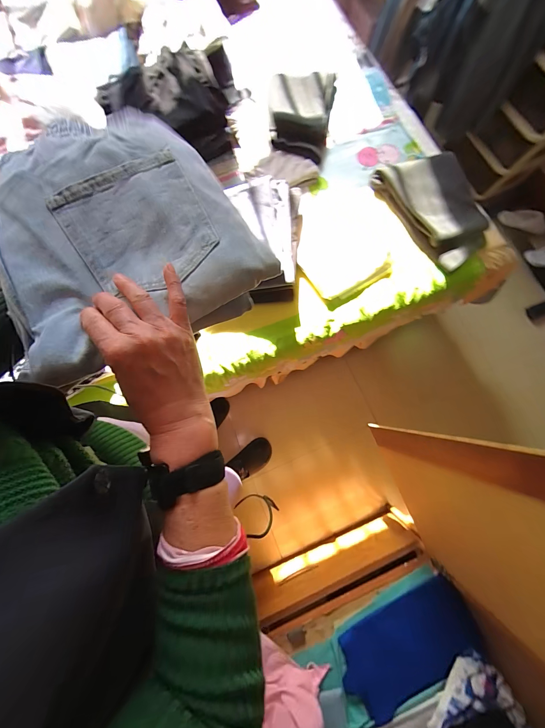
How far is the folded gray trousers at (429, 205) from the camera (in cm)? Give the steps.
Opposite edges: (380, 165), (461, 266)
Physical size ~ 40.3 cm
Apparent size = sqrt((461 - 380)**2 + (266 - 165)**2) = 129 px
Focal length ~ 290 px
Depth = focal length * physical size / apparent size = 290 * 40.3 / 129 = 90.6 cm
